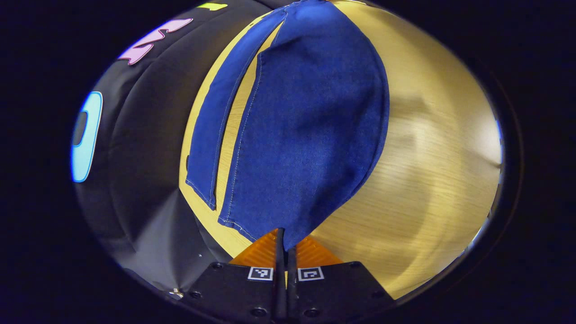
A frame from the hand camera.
Please compute the straight-line distance between the spot at pixel (x=337, y=141) and the spot at pixel (x=237, y=240). (Unit: centimetres) Format: JSON
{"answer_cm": 20.9}
Which is at less depth: the spot at pixel (x=274, y=148) or the spot at pixel (x=398, y=156)? Format: JSON
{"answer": "spot at pixel (x=398, y=156)"}
Could you tell me how far apart the spot at pixel (x=398, y=156) and the spot at pixel (x=175, y=232) really are? (Unit: centimetres) Format: JSON
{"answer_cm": 61.3}
I want to know how far the spot at pixel (x=237, y=240) is from the camera. (Unit: centimetres) Format: JSON
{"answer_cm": 18.6}
Please report the distance between the lens and the spot at pixel (x=337, y=141). (Unit: centimetres) Format: JSON
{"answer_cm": 11.0}
